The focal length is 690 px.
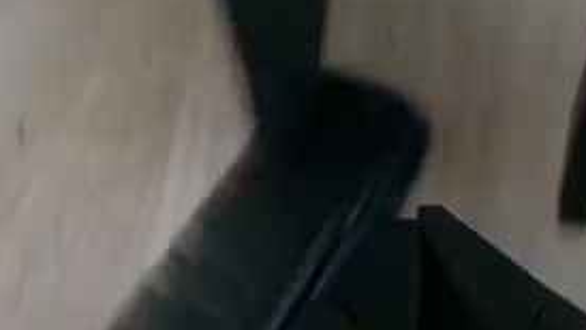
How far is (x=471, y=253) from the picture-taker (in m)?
0.09

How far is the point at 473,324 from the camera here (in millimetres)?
73

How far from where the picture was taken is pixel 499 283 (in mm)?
78

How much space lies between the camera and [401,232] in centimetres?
9.5

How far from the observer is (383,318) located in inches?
2.78
